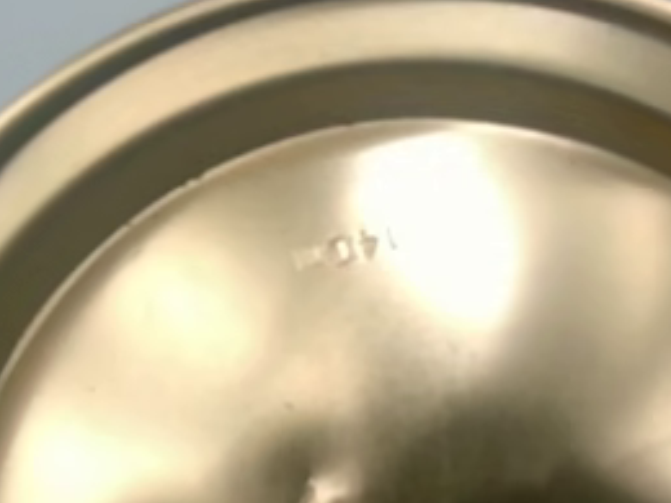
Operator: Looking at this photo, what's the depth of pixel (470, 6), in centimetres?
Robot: 12.8 centimeters
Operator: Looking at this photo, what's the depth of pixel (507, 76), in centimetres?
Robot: 12.9 centimeters
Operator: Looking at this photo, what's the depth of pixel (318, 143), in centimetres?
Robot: 13.9 centimeters
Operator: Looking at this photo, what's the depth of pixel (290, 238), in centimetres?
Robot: 13.9 centimeters
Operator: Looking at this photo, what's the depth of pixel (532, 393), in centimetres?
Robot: 13.2 centimeters
